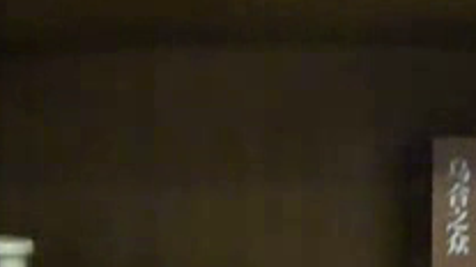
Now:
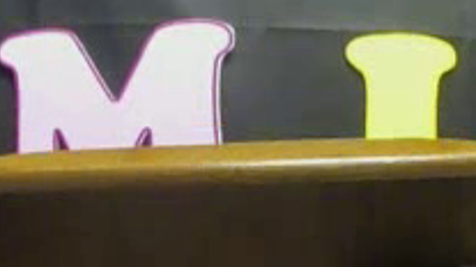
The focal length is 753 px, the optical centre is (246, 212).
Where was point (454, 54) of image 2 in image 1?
out of view
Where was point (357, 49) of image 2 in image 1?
out of view
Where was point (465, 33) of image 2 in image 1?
out of view
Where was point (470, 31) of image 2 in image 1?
out of view
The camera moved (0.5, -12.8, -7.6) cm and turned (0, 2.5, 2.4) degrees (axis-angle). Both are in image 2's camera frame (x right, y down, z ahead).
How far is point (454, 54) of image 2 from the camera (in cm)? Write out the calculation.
Match in image 1: out of view, so can't triangulate
Depth ≈ 104.1 cm
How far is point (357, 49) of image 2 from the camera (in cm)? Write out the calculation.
Match in image 1: out of view, so can't triangulate
Depth ≈ 103.6 cm
